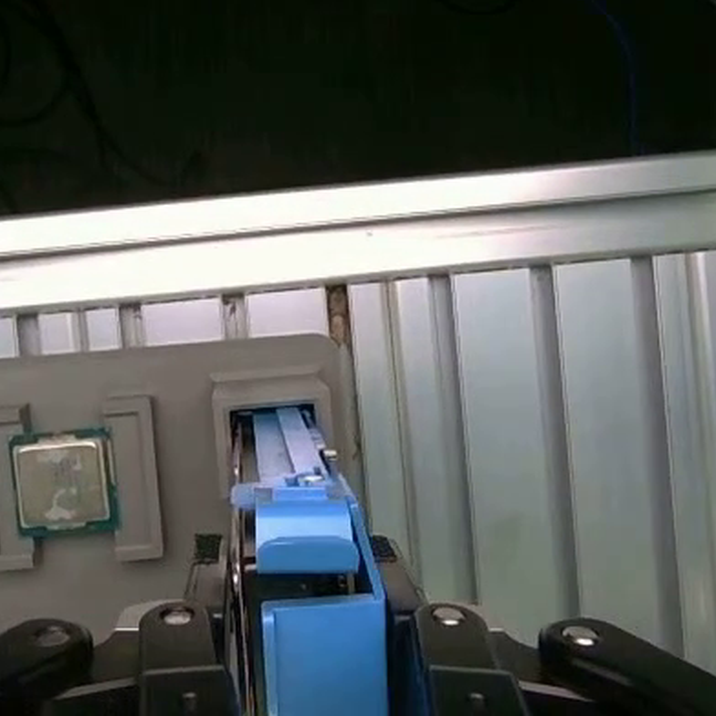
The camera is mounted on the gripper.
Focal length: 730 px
**Moving leftward in the image from the disk, is the gripper heading away from or toward the processor chip at [59, 483]?**
toward

**Suppose I flip the picture like a mirror. Where does the processor chip at [59, 483] land relative to the disk: right or left?**
right

**Would the disk need a longer hook than the processor chip at [59, 483] to pull it in to the camera?**
no

**If they were exactly equal in size, which would fill more of the frame: the processor chip at [59, 483] or the disk?**
the disk

